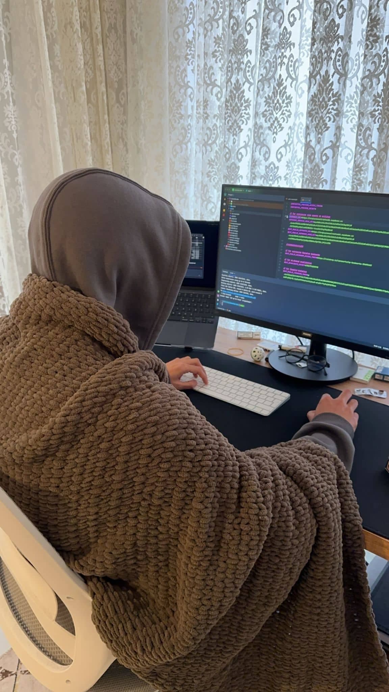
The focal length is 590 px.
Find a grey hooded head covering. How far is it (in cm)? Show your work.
Pixel: (111, 246)
Opposite edges: (46, 189), (174, 299)
Apparent span = sqrt((174 - 46)**2 + (299 - 189)**2) = 169 px
True span ~ 28.1 cm
Depth = focal length * true span / apparent span = 590 * 28.1 / 169 = 98.1 cm
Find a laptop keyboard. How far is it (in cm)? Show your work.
Pixel: (193, 308)
Opposite edges: (172, 310), (214, 306)
Apparent span = sqrt((214 - 172)**2 + (310 - 306)**2) = 42 px
True span ~ 12.5 cm
Depth = focal length * true span / apparent span = 590 * 12.5 / 42 = 175.6 cm
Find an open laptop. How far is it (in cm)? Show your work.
Pixel: (196, 293)
Opposite edges: (187, 347), (208, 221)
Apparent span = sqrt((208 - 187)**2 + (347 - 221)**2) = 128 px
True span ~ 37.3 cm
Depth = focal length * true span / apparent span = 590 * 37.3 / 128 = 171.9 cm
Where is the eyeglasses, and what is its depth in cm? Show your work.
Pixel: (307, 359)
Opposite edges: (282, 353), (329, 367)
Apparent span = sqrt((329 - 282)**2 + (367 - 353)**2) = 49 px
True span ~ 12.9 cm
Depth = focal length * true span / apparent span = 590 * 12.9 / 49 = 155.3 cm
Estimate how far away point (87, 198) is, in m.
0.962
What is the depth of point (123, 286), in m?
1.014
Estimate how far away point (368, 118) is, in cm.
165.9
